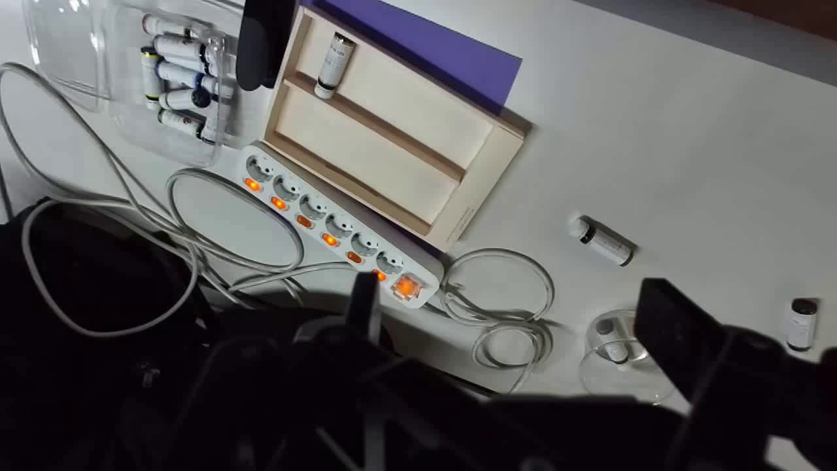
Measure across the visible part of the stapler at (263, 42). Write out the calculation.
Actual span ≈ 5.2 cm
Edge pixels: (239, 37), (286, 48)
Span in the image = √((286 - 239)² + (48 - 37)²) = 48 px
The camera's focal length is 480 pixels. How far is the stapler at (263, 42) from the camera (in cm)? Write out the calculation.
Depth = focal length × actual span / span in the image = 480 × 5.2 / 48 = 52.0 cm
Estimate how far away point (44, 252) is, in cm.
74.3
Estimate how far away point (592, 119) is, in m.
0.534
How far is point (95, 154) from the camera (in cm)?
73.1
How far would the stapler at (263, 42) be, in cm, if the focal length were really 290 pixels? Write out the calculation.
Depth = focal length × actual span / span in the image = 290 × 5.2 / 48 = 31.4 cm
